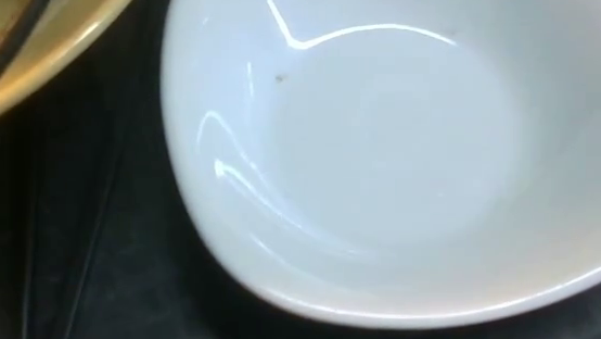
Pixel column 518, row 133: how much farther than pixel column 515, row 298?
about 3.8cm

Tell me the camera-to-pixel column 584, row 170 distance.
about 24.6cm

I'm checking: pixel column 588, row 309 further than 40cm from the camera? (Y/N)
N

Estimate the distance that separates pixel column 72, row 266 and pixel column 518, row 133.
about 12.3cm

